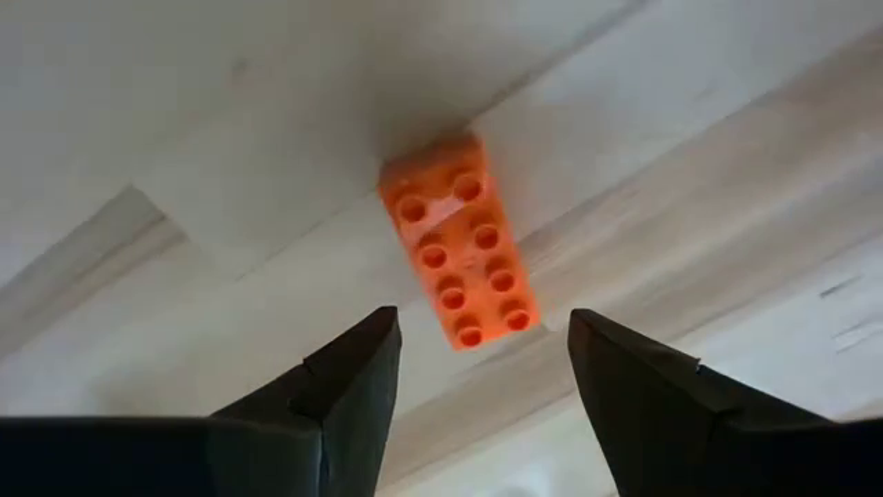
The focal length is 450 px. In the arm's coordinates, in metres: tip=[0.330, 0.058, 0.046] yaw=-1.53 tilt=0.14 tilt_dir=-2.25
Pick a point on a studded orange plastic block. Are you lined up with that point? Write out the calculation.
Studded orange plastic block: pixel (436, 188)
Spot straight below the gripper: (472, 267)
Offset right in the image: about -0.011 m
Offset up in the image: about 0.025 m
Image right, in the arm's axes = (cos(yaw), sin(yaw)) = (cos(-1.53), sin(-1.53)) = (0.041, -0.999)
Image up, in the arm's axes = (-sin(yaw), cos(yaw)) = (0.999, 0.041)
Move = offset right * image right + offset up * image up = -0.011 * (0.041, -0.999) + 0.025 * (0.999, 0.041) = (0.025, 0.012) m
New position = tip + move = (0.330, 0.058) + (0.025, 0.012) = (0.355, 0.070) m
Distance to move = sqrt(0.025^2 + 0.012^2) = 0.028 m
Lined up (within 0.02 m)? 0.028 >= 0.02, so no
